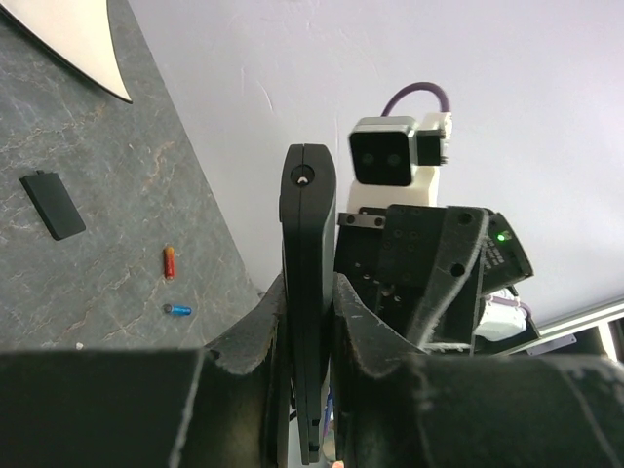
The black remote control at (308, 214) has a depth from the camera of 9 cm.
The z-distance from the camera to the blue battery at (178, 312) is 45 cm.
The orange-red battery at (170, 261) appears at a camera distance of 47 cm.
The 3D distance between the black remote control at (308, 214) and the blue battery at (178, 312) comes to 41 cm.
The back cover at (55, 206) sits 32 cm from the camera.
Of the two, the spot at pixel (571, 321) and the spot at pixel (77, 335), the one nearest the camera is the spot at pixel (77, 335).
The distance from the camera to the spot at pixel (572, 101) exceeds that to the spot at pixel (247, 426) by 67 cm.
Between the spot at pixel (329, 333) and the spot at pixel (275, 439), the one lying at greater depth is the spot at pixel (329, 333).
